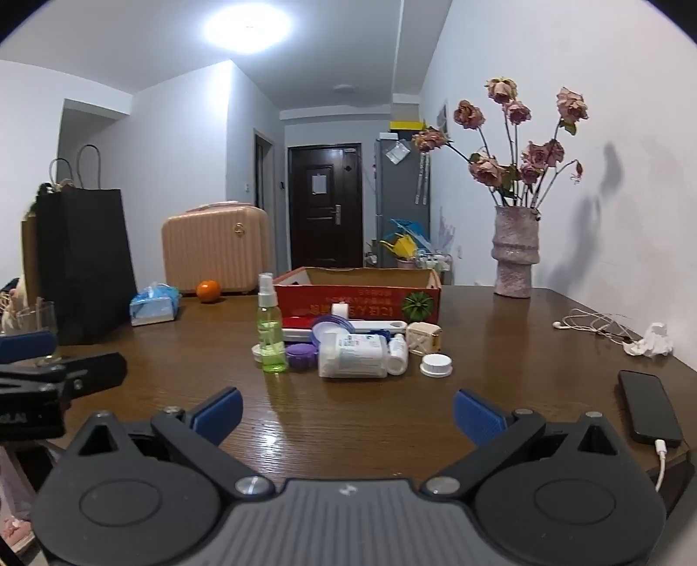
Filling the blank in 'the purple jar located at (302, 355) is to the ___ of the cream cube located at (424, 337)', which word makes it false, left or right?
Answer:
Right
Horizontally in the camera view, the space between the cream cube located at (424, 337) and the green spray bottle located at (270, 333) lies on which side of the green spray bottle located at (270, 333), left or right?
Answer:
Right
